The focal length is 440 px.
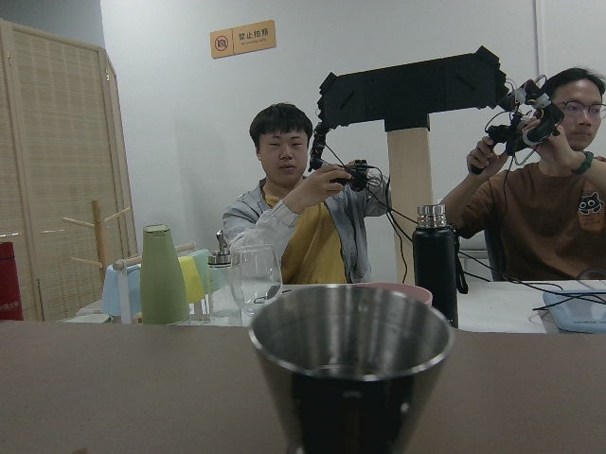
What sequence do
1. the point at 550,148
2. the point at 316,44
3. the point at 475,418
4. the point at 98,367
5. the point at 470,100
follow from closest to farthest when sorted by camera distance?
the point at 475,418 < the point at 98,367 < the point at 470,100 < the point at 550,148 < the point at 316,44

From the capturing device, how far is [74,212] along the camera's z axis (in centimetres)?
172.5

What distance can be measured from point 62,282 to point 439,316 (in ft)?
5.700

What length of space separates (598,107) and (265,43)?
1750mm

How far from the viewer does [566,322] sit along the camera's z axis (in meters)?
0.696

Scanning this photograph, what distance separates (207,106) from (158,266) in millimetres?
2154

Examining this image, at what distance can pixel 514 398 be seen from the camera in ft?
1.083

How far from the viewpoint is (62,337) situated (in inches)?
23.17

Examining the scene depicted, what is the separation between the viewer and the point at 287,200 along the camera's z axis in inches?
45.23

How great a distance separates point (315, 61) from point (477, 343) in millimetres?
2245

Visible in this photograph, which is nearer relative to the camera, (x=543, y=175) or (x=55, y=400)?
(x=55, y=400)

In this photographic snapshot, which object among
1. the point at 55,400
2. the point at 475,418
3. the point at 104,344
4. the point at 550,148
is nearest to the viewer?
the point at 475,418

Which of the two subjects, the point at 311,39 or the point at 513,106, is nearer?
the point at 513,106

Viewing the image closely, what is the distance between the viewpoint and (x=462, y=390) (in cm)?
35.0

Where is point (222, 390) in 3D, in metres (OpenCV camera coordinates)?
(-0.072, 0.142, 0.387)

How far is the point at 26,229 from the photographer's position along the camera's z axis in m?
1.545

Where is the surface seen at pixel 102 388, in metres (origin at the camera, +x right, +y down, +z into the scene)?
(-0.189, 0.150, 0.414)

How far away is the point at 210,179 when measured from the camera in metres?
2.680

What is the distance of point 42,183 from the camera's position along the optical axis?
5.274ft

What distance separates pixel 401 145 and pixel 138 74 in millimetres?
2239

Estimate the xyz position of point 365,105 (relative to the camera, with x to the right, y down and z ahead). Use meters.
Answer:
(0.153, -0.304, 1.077)

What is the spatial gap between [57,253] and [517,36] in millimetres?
2272

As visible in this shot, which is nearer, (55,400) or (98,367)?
(55,400)
